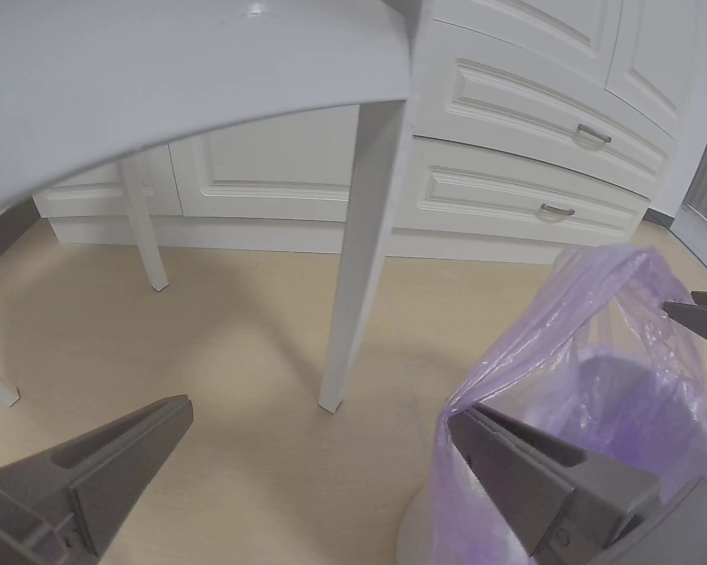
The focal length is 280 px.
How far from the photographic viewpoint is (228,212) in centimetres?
47.3

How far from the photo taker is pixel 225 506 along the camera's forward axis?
0.233 metres

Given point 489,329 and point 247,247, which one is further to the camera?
point 247,247

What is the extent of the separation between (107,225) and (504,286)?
2.928ft

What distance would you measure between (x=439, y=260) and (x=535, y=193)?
0.835ft

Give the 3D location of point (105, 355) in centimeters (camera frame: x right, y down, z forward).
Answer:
(-37.3, 12.0, 31.8)

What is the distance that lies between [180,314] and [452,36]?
614mm

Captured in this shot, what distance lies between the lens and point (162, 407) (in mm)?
74

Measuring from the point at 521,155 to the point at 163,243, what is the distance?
2.454 ft

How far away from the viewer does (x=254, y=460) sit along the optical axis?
0.280 meters

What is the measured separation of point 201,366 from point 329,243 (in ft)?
1.104

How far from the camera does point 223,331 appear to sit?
403 millimetres

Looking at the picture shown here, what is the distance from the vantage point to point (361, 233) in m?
0.169

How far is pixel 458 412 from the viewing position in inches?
3.63

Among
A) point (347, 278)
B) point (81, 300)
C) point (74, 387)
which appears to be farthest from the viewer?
point (81, 300)

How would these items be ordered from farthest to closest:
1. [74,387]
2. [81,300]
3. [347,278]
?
1. [81,300]
2. [74,387]
3. [347,278]

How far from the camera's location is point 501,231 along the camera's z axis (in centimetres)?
58.2

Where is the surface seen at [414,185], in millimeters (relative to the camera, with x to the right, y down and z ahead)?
(113, -175, 487)

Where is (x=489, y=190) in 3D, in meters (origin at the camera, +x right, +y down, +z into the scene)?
(0.271, -0.175, 0.507)

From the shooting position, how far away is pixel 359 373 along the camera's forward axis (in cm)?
39.5

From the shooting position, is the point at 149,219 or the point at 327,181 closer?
the point at 149,219

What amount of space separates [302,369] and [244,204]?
1.005ft

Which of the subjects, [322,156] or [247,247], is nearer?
[322,156]
